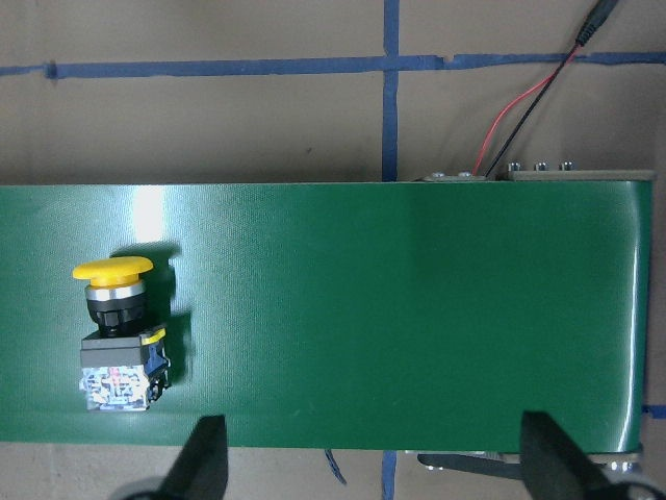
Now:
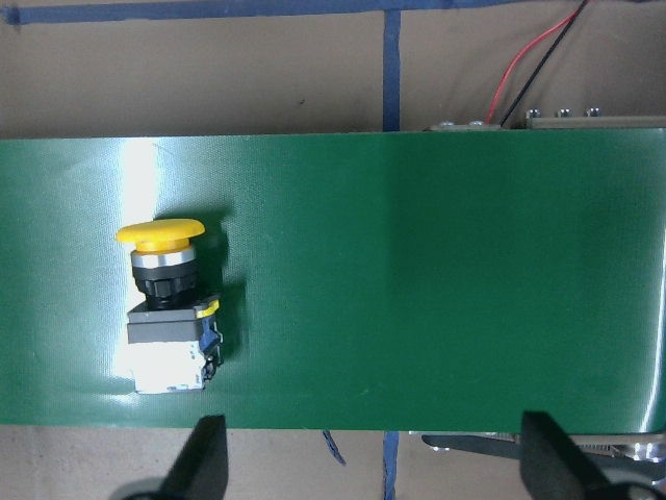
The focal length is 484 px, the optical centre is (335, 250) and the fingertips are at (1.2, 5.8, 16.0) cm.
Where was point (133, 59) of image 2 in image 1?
[155, 111]
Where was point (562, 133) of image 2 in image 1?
[539, 185]
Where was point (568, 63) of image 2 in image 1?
[548, 117]
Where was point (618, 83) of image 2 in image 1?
[592, 136]
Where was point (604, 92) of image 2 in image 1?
[579, 144]
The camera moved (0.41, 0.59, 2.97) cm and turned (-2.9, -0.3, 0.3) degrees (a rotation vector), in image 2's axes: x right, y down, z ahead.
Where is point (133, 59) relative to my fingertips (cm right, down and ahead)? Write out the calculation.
Same point in image 1: (155, 111)
Lens distortion: small
Without the rotation = (155, 111) rotated by (2.9, 0.3, -0.3) degrees = (154, 85)
Disparity in y = 85 - 59 = 26 px
Pixels from centre = 85 - 250 = -165 px
Depth = (focal length * move down - pixels from centre * move ahead) / disparity = (484 * 0.59 - (-165) * 2.97) / 26 = (285.56 - (-490.05)) / 26 = 775.61 / 26 = 29.8 cm
Right of the camera = (x - centre x) * depth / focal length = (133 - 335) * 29.8 / 484 = -12.4 cm
Down from the camera = (y - centre y) * depth / focal length = (59 - 250) * 29.8 / 484 = -11.8 cm
Offset = (right, down, depth) - fingertips = (-12.4, -11.8, 29.8) - (1.2, 5.8, 16.0) = (-13.6, -17.6, 13.8) cm
Between the fingers? no
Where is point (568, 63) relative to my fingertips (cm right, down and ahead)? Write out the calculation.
Same point in image 1: (548, 117)
Lens distortion: small
Without the rotation = (548, 117) rotated by (2.9, 0.3, -0.3) degrees = (554, 89)
Disparity in y = 89 - 63 = 26 px
Pixels from centre = 89 - 250 = -161 px
Depth = (focal length * move down - pixels from centre * move ahead) / disparity = (484 * 0.59 - (-161) * 2.97) / 26 = (285.56 - (-478.17)) / 26 = 763.73 / 26 = 29.4 cm
Right of the camera = (x - centre x) * depth / focal length = (568 - 335) * 29.4 / 484 = 14.2 cm
Down from the camera = (y - centre y) * depth / focal length = (63 - 250) * 29.4 / 484 = -11.4 cm
Offset = (right, down, depth) - fingertips = (14.2, -11.4, 29.4) - (1.2, 5.8, 16.0) = (13.0, -17.2, 13.4) cm
Between the fingers? no
